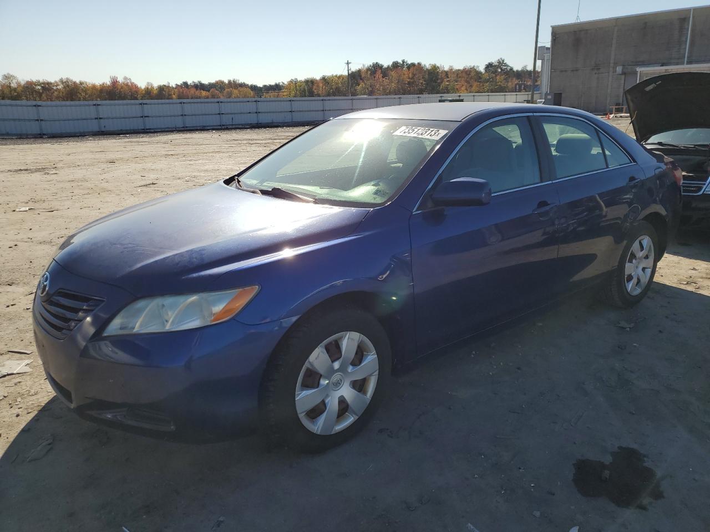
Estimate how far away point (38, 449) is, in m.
2.910
